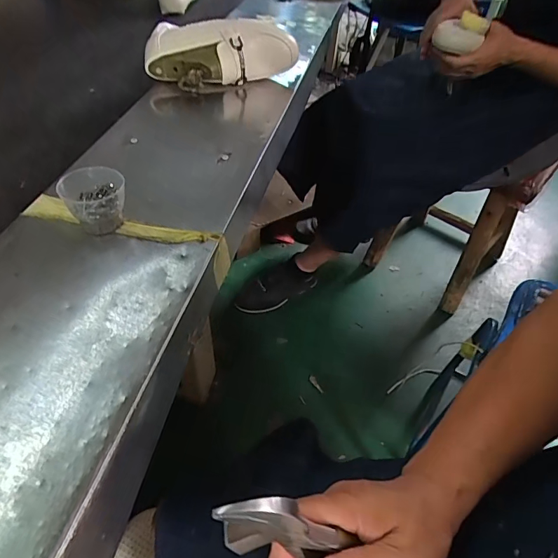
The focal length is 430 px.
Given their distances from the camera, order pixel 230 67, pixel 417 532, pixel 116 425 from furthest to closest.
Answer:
pixel 230 67 > pixel 116 425 > pixel 417 532

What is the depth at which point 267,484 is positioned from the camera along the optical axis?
45.4 centimetres

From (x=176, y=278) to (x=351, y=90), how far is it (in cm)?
66.6

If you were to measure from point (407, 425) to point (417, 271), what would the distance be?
54.4 centimetres

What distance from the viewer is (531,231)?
62.75 inches

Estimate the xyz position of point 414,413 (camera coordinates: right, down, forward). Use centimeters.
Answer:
(34.0, 33.6, 106.6)

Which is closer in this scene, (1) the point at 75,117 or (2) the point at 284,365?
(1) the point at 75,117

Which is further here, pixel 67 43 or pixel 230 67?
pixel 67 43

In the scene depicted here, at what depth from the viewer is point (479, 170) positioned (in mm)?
1014

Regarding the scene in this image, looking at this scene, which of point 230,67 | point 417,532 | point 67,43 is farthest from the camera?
point 67,43

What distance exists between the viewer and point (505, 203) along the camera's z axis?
1056 millimetres

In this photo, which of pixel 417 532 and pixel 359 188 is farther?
pixel 359 188

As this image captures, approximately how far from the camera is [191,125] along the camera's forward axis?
0.70 metres

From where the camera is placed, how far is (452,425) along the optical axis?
341mm

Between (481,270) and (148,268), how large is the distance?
128.3 cm

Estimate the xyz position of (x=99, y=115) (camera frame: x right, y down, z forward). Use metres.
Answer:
(-0.298, -0.271, 0.704)

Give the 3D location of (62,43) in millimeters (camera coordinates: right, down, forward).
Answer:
(-415, -453, 817)

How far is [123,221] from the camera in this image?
0.47 meters

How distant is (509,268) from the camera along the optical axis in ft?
4.72

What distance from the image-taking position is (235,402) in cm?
103.1

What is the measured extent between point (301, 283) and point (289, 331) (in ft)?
0.54

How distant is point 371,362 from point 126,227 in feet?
2.84

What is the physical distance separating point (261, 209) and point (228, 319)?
0.46 metres
